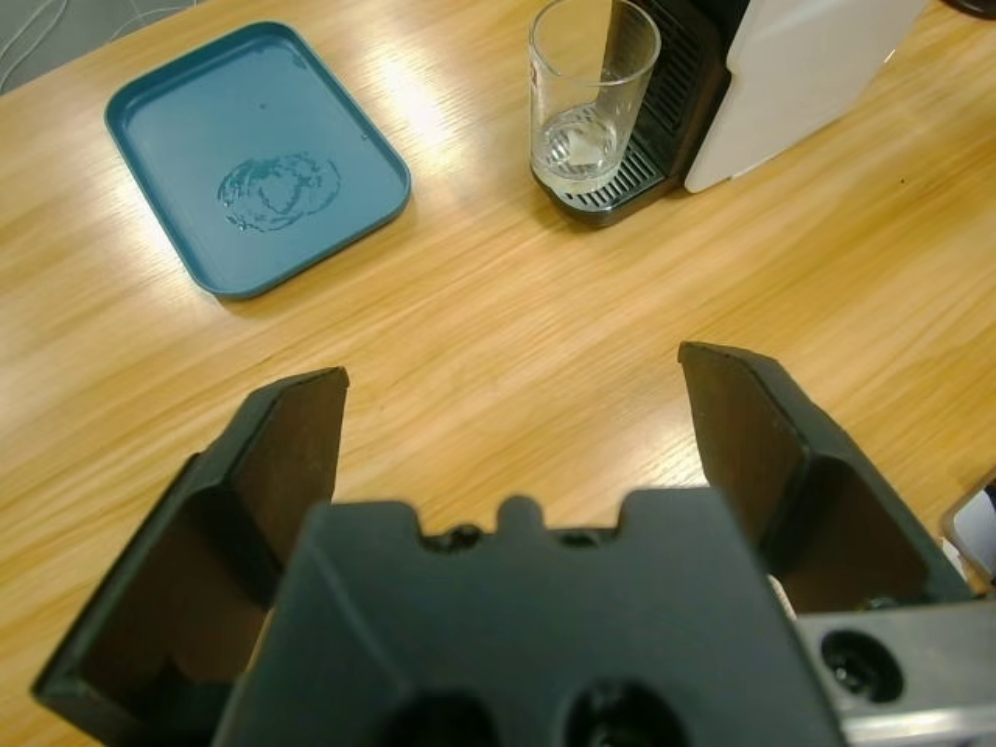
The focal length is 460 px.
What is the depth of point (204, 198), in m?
0.346
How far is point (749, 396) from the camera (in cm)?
9.2
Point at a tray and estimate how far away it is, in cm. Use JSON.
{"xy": [260, 167], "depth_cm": 35.5}
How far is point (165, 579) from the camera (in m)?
0.065
